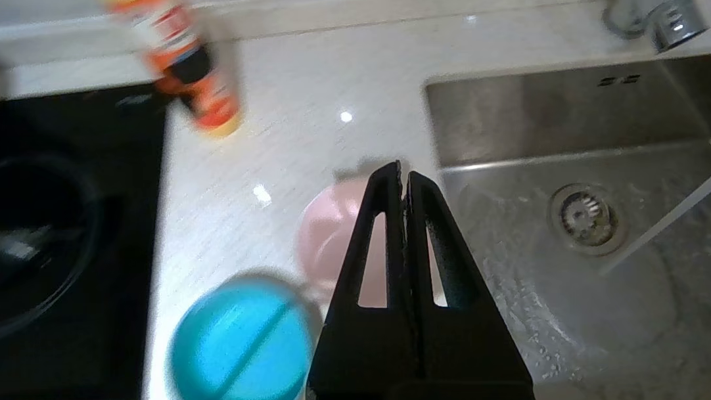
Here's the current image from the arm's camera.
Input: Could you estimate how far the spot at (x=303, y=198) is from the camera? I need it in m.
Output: 0.433 m from the camera.
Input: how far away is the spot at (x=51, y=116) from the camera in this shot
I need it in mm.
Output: Estimated at 483 mm.
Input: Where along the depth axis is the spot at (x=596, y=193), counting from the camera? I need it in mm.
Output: About 662 mm from the camera.
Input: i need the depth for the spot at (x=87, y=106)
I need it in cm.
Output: Approximately 48.7 cm.
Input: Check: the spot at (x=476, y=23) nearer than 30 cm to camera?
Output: no
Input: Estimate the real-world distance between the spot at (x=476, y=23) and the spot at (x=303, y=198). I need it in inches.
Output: My estimate is 12.0 in.
